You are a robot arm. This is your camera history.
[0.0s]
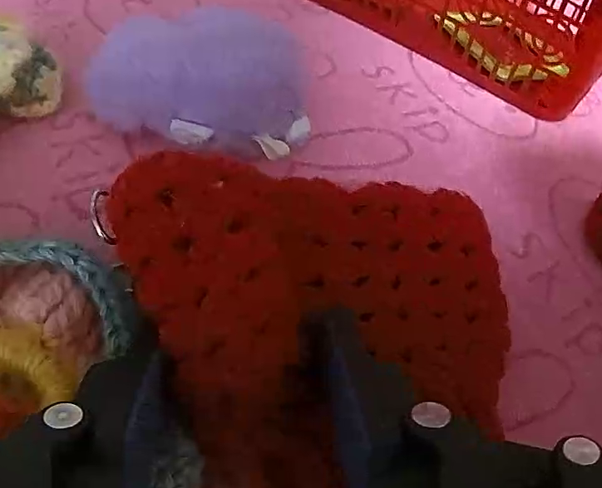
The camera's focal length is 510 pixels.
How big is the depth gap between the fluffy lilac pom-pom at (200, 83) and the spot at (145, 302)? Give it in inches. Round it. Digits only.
2
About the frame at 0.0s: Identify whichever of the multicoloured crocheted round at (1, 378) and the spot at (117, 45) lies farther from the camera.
spot at (117, 45)
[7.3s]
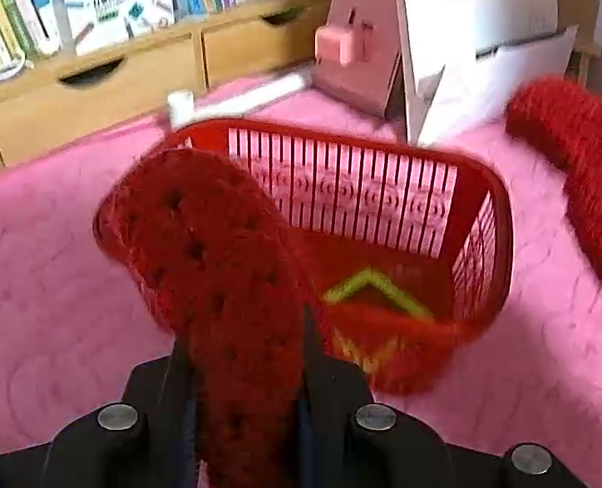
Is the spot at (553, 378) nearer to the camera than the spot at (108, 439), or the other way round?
spot at (108, 439)
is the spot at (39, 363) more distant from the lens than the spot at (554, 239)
no
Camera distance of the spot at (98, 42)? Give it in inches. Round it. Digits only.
17
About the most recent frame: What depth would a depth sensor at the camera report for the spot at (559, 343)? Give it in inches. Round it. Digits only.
12
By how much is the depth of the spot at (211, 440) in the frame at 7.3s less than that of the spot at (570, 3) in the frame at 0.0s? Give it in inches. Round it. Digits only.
3
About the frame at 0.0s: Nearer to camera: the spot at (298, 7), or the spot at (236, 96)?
spot at (236, 96)
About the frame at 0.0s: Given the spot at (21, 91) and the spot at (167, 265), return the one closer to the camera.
spot at (167, 265)
